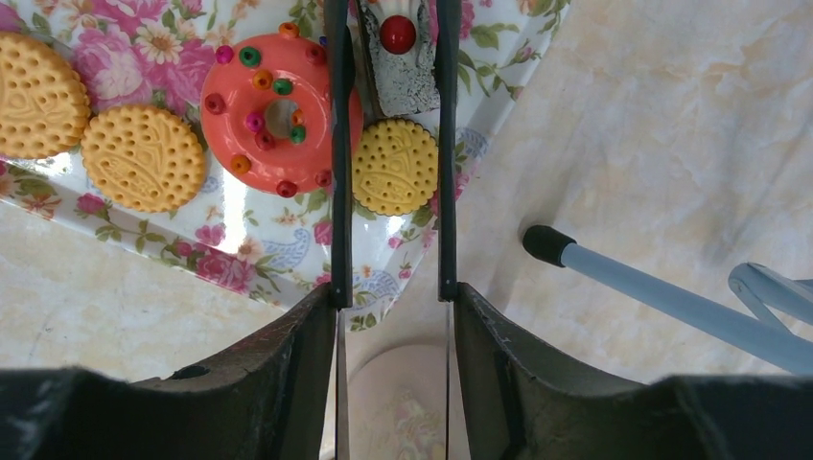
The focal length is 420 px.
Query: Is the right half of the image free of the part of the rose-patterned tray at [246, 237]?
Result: Yes.
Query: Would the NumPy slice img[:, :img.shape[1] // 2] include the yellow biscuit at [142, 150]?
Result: Yes.
